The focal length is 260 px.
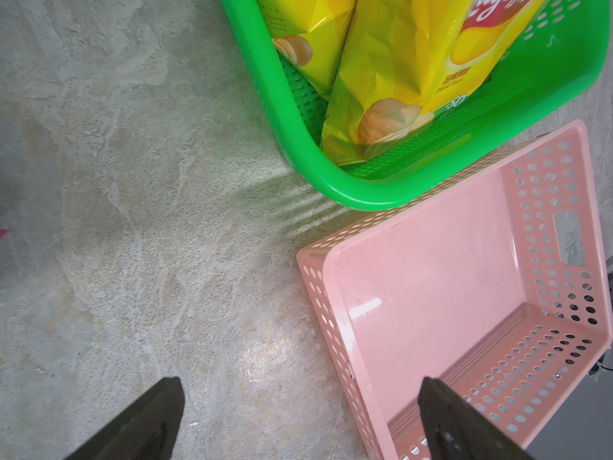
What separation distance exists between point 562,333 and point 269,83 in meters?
0.444

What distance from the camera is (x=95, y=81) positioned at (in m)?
0.178

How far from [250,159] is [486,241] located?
31.2 centimetres

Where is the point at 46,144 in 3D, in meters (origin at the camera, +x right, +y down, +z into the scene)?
(-0.170, -0.052, 0.168)

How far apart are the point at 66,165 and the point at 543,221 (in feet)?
1.576

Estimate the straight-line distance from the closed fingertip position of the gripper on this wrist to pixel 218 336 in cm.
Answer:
13.8

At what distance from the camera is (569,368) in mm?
289

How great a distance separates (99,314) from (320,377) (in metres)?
0.189

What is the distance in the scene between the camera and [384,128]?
187 millimetres

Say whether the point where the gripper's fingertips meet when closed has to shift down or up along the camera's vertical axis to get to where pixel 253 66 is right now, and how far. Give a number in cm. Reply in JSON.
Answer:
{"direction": "up", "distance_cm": 12.9}

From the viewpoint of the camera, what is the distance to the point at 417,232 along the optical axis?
0.289 meters

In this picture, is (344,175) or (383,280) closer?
(344,175)

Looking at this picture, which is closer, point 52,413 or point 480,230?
point 52,413

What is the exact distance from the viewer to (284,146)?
0.138 meters

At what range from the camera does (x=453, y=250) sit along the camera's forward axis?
312 millimetres

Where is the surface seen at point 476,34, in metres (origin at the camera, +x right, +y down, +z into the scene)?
(0.102, -0.110, 0.159)

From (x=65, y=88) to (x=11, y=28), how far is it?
0.129ft

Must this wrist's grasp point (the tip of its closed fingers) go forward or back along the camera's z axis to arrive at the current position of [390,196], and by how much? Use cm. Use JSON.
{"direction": "forward", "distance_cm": 6.3}

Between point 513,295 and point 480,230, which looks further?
point 513,295

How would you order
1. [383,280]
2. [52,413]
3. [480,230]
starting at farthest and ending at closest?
[480,230] > [383,280] > [52,413]

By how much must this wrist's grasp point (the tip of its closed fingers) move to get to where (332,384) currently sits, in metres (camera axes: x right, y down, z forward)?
(0.027, 0.089, 0.155)

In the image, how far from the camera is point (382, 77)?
16.9cm

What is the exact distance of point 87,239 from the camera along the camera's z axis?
0.176m

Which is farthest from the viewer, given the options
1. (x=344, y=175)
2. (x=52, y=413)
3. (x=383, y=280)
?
(x=383, y=280)

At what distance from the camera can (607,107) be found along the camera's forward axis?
1.533ft

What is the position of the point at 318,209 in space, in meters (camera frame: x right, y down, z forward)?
(0.011, -0.017, 0.244)

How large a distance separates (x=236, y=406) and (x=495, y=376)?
0.300m
